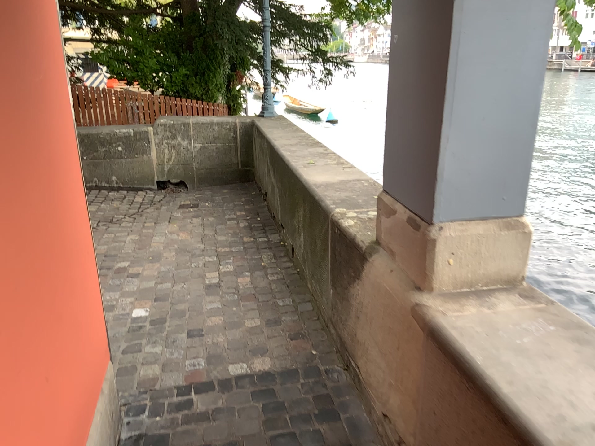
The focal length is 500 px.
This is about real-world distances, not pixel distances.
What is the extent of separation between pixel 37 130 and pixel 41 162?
8cm

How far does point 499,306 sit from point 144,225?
3.72 metres

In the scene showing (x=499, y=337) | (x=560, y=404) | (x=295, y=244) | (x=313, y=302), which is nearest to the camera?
(x=560, y=404)

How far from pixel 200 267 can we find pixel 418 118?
7.79ft

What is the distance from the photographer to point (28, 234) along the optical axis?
1.13 metres

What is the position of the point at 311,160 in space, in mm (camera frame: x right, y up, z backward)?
(136, 453, -3568)

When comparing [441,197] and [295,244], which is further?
[295,244]

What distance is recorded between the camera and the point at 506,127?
1.44 m

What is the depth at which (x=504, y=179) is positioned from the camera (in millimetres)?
1497

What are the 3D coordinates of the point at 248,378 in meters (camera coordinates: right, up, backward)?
(-0.20, -0.71, -2.26)

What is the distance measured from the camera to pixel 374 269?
1.88 m

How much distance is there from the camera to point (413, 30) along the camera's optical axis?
5.01 ft

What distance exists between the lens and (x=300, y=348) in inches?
98.3

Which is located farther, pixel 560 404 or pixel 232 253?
pixel 232 253

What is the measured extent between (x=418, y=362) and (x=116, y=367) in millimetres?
1452

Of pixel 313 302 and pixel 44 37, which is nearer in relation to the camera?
pixel 44 37

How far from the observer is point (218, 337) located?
262 cm

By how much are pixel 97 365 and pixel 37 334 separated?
0.64m

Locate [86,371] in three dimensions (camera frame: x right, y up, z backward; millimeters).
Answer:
(-654, -470, -1572)

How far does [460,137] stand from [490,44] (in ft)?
0.84

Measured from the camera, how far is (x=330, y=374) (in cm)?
229

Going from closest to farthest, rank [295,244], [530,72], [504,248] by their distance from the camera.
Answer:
[530,72] < [504,248] < [295,244]

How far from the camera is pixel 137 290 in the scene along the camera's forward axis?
319 centimetres
